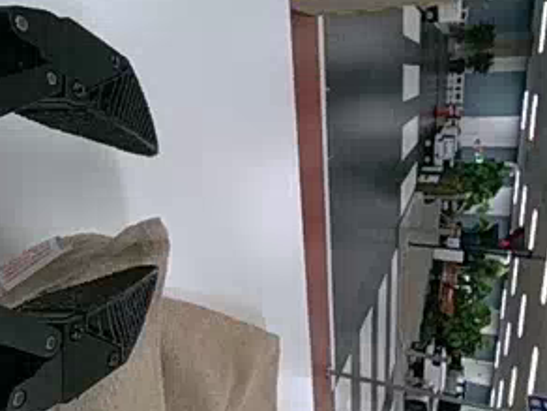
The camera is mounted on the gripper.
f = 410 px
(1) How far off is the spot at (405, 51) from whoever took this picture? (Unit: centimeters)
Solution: Roughly 616.4 cm.
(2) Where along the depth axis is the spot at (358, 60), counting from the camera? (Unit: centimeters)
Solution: Roughly 385.0 cm.
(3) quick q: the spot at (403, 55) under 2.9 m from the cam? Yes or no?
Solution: No.
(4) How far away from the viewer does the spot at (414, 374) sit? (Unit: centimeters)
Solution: Roughly 796.7 cm.
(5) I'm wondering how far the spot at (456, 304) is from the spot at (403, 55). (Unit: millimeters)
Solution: Roughly 7750 mm.
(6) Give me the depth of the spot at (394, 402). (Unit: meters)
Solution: Roughly 7.186 m.
